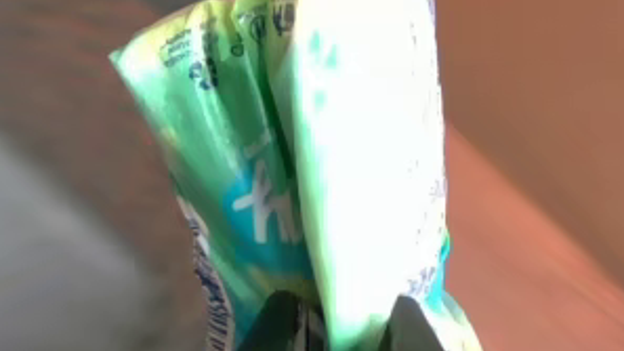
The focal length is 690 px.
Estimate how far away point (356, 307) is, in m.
0.085
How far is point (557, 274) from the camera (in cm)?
65.6
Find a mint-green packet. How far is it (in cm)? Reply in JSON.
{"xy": [282, 76], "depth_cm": 9.2}
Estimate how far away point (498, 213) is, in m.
0.669
